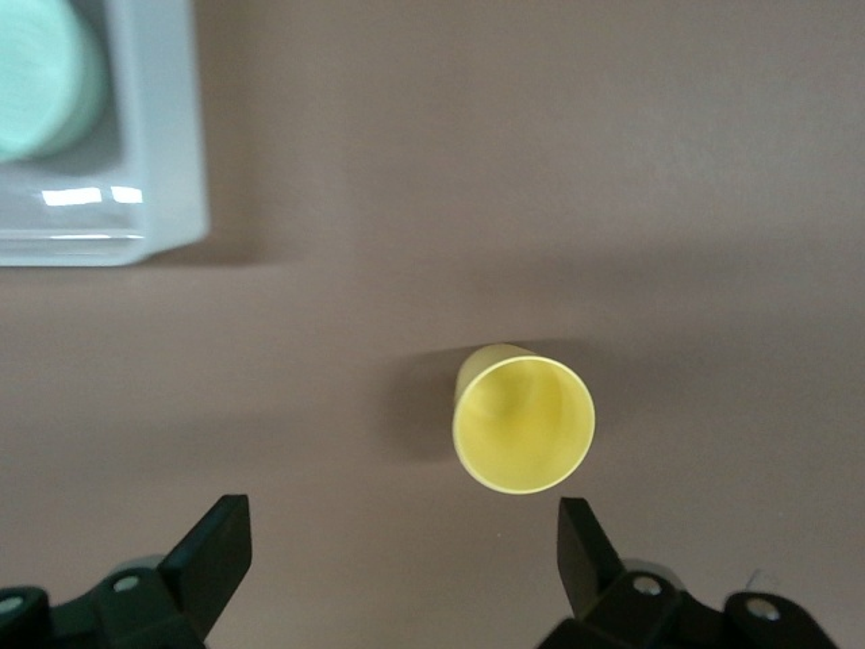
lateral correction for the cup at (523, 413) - Right
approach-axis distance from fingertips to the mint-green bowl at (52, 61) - 5.8 inches
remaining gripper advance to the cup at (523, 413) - 7.5 inches
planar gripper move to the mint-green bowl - Left: 8.1 inches and up: 7.9 inches
